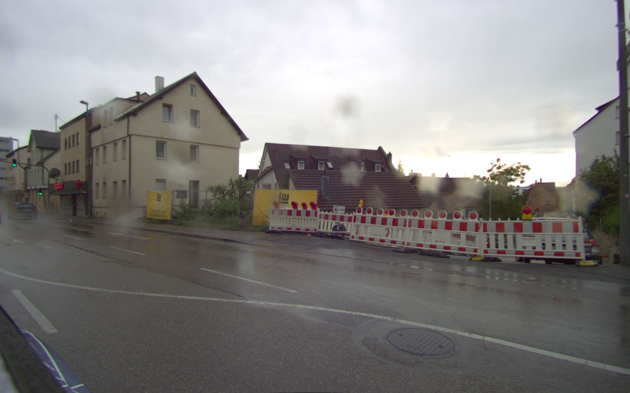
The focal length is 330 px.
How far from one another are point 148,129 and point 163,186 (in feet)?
14.0

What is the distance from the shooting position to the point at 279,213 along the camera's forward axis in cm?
1395

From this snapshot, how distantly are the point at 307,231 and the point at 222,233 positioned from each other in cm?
502

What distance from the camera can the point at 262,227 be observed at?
1507 centimetres

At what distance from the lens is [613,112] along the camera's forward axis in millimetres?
35549

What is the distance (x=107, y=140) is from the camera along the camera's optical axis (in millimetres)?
26736

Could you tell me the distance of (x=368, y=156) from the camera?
160 feet

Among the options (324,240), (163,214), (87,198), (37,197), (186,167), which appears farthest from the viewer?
(37,197)

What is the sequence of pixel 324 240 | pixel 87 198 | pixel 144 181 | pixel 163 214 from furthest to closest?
pixel 87 198, pixel 144 181, pixel 163 214, pixel 324 240

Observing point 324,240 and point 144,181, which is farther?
point 144,181

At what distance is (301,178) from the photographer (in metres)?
25.6

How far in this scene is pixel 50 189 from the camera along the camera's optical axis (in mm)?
36054

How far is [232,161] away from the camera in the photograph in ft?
98.6

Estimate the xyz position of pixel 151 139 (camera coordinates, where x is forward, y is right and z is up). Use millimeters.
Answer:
(24621, -11926, 4097)

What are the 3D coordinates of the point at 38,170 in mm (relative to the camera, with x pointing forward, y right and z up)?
(44241, -36747, 3330)

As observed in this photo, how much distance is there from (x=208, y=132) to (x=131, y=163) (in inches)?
272

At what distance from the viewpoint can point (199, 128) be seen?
90.5 feet

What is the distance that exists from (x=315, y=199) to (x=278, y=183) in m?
24.3

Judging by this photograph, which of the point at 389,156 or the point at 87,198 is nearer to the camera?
the point at 87,198

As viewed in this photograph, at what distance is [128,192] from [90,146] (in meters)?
9.42

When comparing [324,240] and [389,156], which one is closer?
[324,240]

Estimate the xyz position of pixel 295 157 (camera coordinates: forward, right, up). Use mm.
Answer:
(42716, -1903, 4834)

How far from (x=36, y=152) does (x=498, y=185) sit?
64919 millimetres
